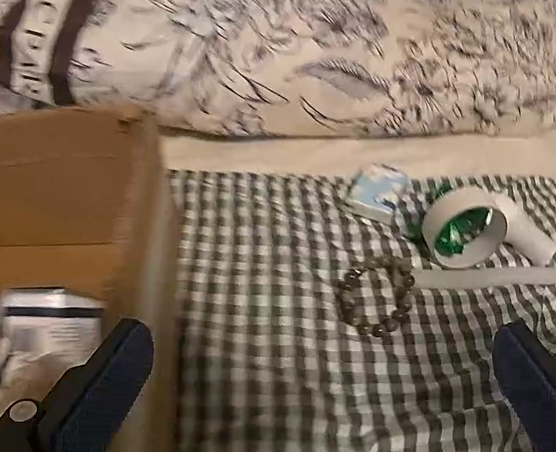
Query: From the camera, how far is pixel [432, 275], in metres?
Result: Depth: 0.375 metres.
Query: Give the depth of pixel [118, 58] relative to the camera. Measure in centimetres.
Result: I'd estimate 42.9 centimetres.
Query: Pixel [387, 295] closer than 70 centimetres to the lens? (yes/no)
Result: yes
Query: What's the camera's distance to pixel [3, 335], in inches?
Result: Approximately 10.4 inches.
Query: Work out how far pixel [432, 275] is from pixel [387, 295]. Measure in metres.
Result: That's roughly 0.053 metres.
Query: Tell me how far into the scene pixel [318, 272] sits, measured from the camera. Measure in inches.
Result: I'd estimate 14.8 inches.
